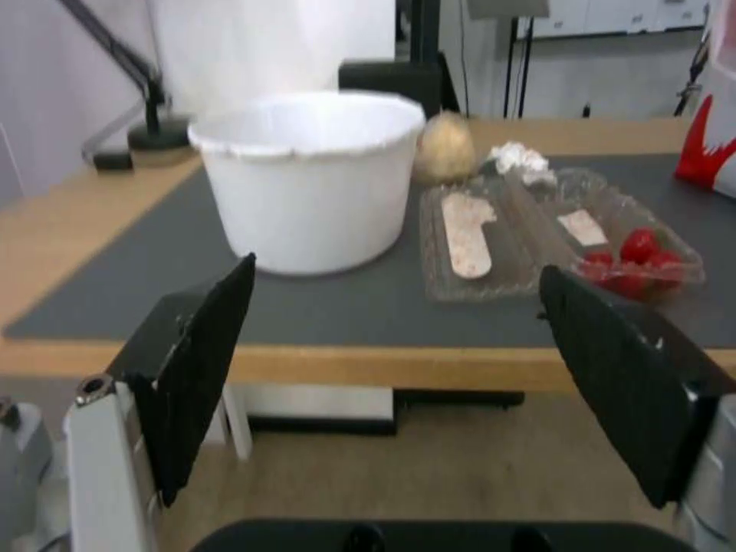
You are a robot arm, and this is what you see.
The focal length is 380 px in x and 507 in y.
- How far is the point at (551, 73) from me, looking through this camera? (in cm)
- roughly 324.8cm
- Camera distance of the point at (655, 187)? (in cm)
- roughly 48.5cm
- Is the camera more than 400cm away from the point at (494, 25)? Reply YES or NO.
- NO
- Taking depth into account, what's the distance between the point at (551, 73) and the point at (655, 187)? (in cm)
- roughly 328.0cm
